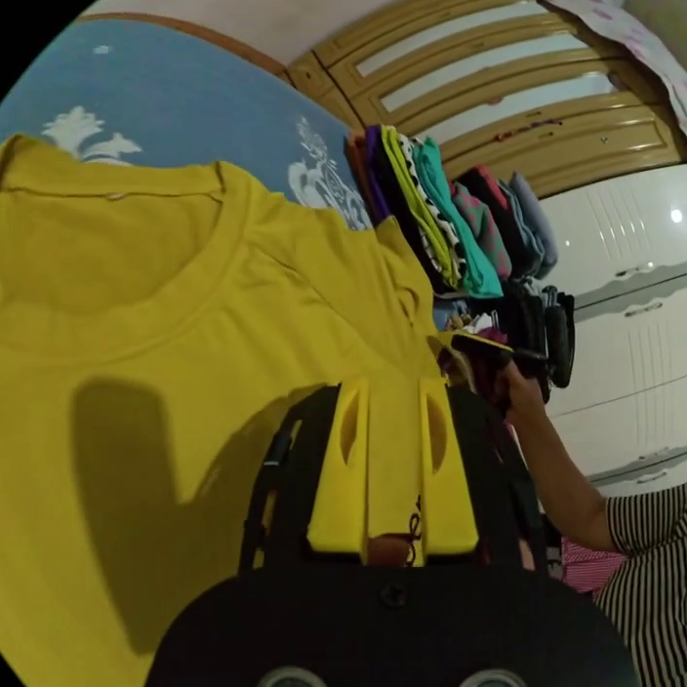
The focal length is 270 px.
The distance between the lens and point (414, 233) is 602 mm.
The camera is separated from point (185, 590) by 123 mm.
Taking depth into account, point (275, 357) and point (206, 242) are 137 mm apart.
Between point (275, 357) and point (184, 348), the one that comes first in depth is point (184, 348).
